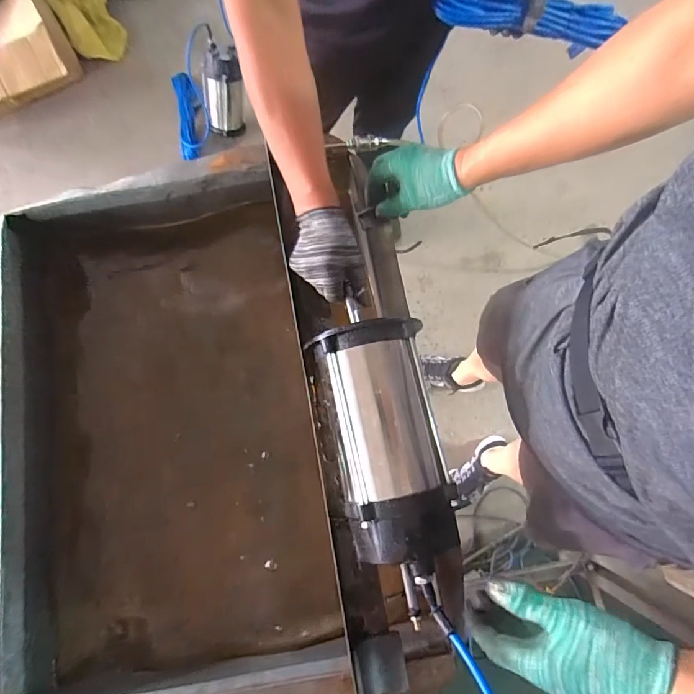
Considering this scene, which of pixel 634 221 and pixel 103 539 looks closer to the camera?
pixel 634 221

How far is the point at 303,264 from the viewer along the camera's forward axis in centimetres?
52.1

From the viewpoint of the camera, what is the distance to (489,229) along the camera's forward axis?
4.406 ft

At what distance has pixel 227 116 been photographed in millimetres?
1419

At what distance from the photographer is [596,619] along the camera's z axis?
1.096ft

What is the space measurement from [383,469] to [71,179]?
169.2 cm

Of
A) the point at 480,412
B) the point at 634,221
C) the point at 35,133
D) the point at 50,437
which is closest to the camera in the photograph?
the point at 634,221

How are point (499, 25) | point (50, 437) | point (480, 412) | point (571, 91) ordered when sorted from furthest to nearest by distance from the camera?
point (480, 412) > point (499, 25) > point (50, 437) > point (571, 91)

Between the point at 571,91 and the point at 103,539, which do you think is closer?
the point at 571,91

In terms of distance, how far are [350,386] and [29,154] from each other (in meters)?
1.727

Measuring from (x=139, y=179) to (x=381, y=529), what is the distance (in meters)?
0.607

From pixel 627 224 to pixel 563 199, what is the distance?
1057mm

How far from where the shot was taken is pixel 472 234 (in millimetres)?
1354

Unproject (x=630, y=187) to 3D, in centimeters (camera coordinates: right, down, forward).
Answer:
(82.9, -46.7, 120.2)

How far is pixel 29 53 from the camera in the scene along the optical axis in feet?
4.264

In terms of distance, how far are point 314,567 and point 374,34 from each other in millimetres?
903

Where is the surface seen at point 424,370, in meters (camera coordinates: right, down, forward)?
(0.240, 0.074, 1.268)

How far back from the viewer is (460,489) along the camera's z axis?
121.2 centimetres

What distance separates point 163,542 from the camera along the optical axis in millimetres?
664

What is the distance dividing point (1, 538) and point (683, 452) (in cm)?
75.1

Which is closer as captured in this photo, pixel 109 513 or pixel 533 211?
pixel 109 513

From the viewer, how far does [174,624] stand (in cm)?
61.3

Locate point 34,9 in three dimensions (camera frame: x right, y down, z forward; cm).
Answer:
(-105.6, -114.0, 138.9)
